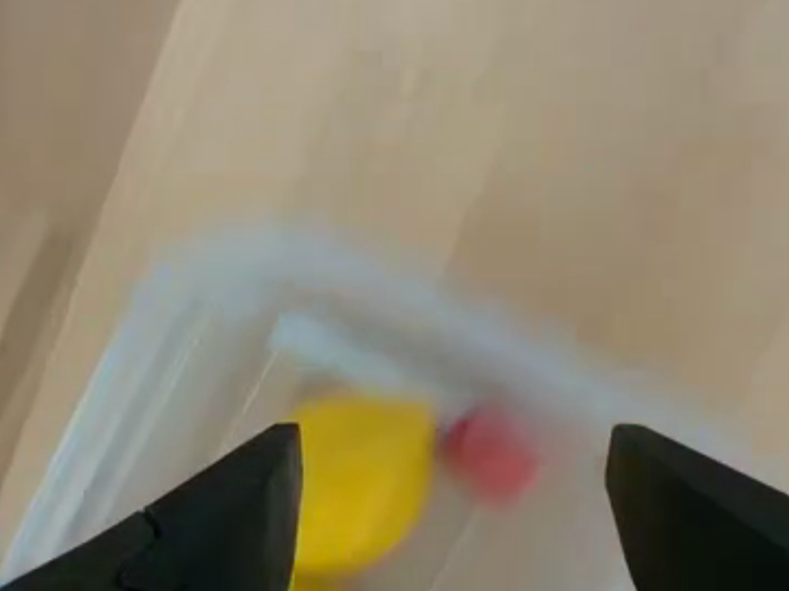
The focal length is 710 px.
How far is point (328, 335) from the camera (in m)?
0.20
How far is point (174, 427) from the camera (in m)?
0.20
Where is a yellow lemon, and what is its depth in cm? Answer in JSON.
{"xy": [368, 433], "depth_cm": 16.8}
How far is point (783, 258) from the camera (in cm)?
19.9
